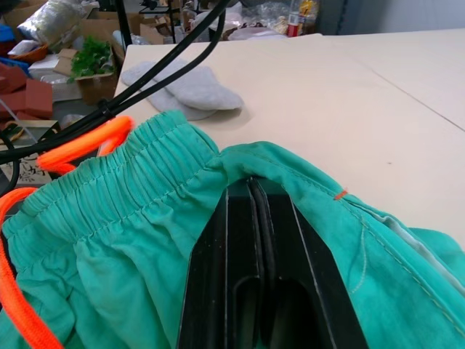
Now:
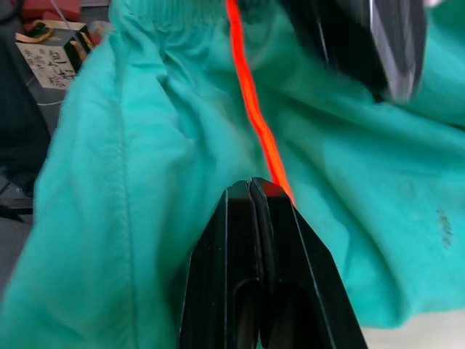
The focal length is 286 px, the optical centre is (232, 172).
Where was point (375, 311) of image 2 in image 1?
out of view
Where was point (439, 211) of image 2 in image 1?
out of view
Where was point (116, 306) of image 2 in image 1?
out of view
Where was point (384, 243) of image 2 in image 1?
out of view
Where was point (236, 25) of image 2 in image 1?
hidden
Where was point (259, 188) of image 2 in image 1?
on the gripper
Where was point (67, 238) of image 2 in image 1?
out of view
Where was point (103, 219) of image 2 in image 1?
out of view
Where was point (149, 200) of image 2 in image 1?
out of view
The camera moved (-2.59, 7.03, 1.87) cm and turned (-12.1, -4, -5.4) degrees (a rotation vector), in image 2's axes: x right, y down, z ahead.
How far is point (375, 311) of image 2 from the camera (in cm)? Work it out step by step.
Match in image 1: out of view, so can't triangulate
Estimated depth: about 9.3 cm
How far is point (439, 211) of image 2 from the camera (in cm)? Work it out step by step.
Match in image 1: out of view, so can't triangulate
Estimated depth: about 11.1 cm
